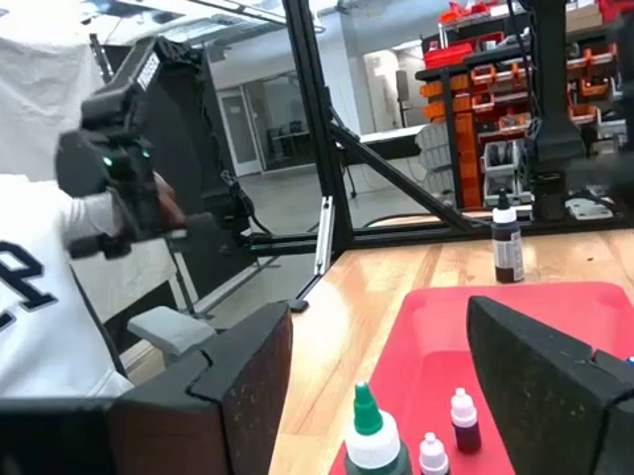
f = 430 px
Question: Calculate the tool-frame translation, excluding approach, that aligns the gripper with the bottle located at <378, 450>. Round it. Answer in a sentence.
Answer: Go 1 cm right and 13 cm down.

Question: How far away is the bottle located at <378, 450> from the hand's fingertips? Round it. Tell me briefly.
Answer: My estimate: 15 cm.

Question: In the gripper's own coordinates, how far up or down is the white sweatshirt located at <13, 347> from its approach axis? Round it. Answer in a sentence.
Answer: The gripper should go 18 cm down.

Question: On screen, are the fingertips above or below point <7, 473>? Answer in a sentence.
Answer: The fingertips appear above point <7, 473> in the photo.

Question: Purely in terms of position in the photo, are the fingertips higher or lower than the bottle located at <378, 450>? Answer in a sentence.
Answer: In the photo, the fingertips appear higher than the bottle located at <378, 450>.

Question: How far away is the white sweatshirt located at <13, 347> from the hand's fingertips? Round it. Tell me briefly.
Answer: My estimate: 43 cm.

